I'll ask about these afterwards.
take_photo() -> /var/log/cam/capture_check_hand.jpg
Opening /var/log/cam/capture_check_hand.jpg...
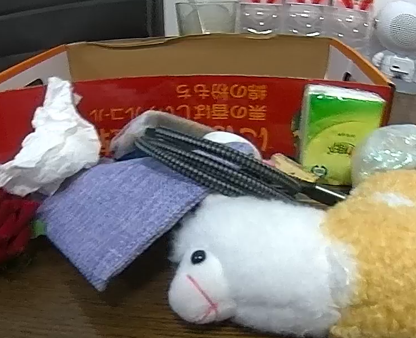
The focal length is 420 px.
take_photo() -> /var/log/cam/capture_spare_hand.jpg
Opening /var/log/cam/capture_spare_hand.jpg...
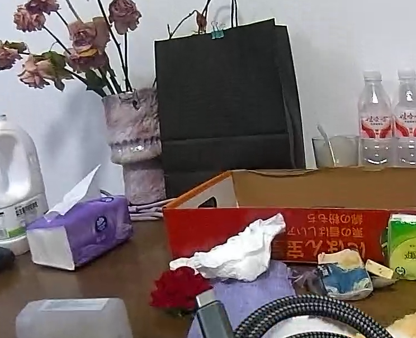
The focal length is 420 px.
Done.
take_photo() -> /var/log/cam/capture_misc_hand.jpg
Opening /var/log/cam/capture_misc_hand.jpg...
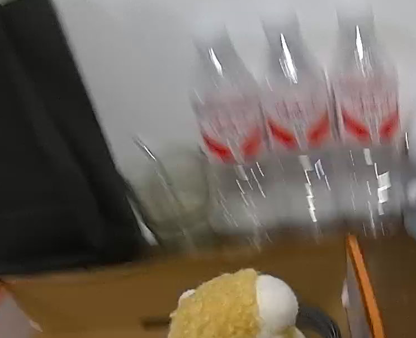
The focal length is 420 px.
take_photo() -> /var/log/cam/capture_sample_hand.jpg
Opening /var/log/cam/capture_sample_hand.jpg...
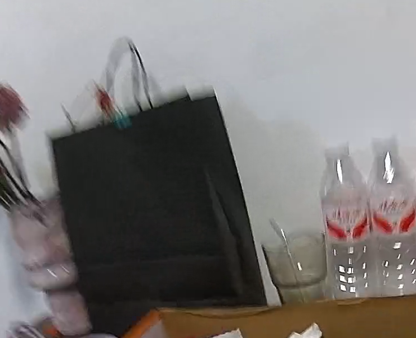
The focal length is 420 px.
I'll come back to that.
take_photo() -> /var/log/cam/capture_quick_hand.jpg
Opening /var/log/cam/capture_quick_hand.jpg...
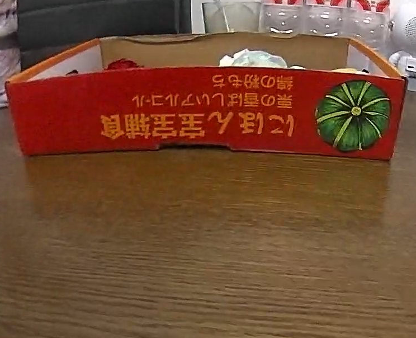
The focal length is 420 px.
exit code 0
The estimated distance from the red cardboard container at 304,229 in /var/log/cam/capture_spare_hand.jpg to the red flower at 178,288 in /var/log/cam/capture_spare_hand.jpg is 14.5 cm.
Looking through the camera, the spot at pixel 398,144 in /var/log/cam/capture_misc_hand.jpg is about 34.5 cm away.
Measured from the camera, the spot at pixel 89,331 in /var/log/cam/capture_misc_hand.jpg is 35.9 cm away.
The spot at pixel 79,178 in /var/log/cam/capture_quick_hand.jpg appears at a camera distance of 30.0 cm.
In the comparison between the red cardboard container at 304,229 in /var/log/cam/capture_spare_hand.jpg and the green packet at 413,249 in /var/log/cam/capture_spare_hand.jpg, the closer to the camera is the green packet.
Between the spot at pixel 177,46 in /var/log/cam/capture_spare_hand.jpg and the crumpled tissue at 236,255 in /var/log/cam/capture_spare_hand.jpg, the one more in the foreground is the crumpled tissue at 236,255 in /var/log/cam/capture_spare_hand.jpg.
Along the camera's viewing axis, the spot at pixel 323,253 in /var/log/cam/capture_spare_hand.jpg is 39.9 cm out.
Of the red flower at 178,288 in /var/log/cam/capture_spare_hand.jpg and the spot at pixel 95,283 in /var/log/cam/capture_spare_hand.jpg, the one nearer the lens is the red flower at 178,288 in /var/log/cam/capture_spare_hand.jpg.
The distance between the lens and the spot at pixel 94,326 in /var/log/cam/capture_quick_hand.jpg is 16.8 cm.
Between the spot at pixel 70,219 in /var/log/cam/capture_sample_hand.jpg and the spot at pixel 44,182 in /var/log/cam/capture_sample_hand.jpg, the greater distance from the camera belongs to the spot at pixel 44,182 in /var/log/cam/capture_sample_hand.jpg.
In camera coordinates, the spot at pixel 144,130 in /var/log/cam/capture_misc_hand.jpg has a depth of 43.6 cm.
